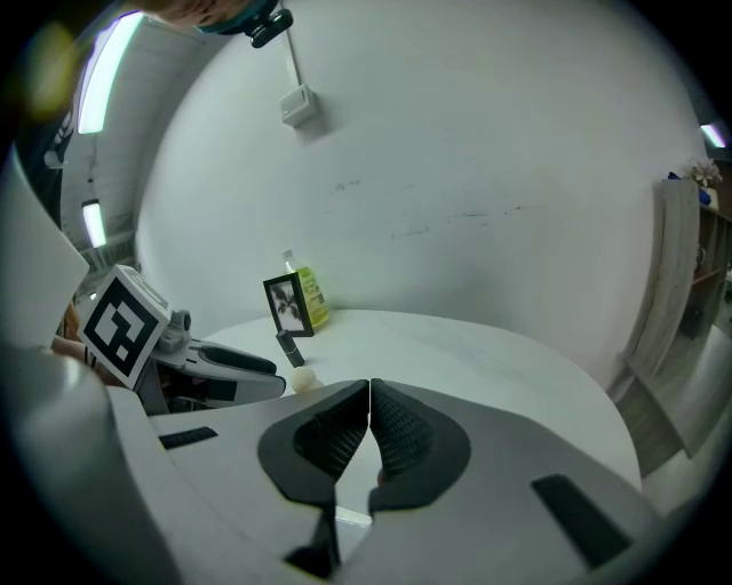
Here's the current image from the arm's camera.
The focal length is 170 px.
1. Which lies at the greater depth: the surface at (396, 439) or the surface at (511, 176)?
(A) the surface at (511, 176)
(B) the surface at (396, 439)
A
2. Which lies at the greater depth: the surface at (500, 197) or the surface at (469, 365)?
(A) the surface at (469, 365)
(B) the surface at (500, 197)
B
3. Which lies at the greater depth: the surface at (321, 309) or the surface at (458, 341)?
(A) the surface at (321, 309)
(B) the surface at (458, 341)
A
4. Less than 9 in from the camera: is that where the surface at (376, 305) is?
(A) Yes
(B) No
B
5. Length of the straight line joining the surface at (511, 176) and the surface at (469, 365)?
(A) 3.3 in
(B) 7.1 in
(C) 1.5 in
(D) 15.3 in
D
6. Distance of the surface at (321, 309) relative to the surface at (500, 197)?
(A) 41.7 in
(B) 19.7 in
B
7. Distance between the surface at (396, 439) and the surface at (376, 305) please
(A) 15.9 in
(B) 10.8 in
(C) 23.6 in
A
